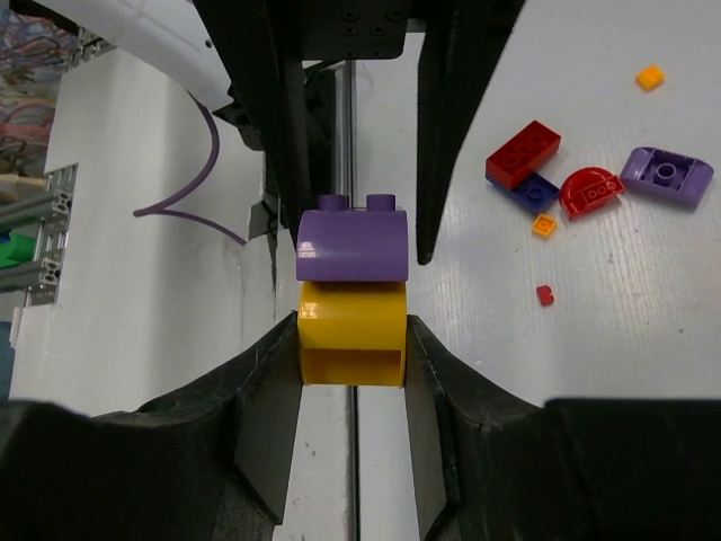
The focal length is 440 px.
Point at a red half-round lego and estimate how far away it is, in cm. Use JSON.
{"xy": [589, 188], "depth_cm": 38.2}
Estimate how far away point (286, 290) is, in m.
0.505
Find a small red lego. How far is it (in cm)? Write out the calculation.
Position in the image: (534, 143)
Opposite edges: (492, 180), (552, 130)
Size in the image = √((552 − 492)² + (180 − 130)²) = 78 px
Real size ≈ 7.0 cm
Distance = focal length × real size ÷ size in the image = 440 × 7.0 ÷ 78 = 39.5 cm
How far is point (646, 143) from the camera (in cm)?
38.5
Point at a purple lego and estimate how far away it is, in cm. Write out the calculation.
Position in the image: (346, 245)
Opposite edges: (297, 237), (407, 237)
Size in the image = 407 − 297 = 110 px
Real size ≈ 3.1 cm
Distance = focal length × real size ÷ size in the image = 440 × 3.1 ÷ 110 = 12.4 cm
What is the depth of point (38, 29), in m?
1.880
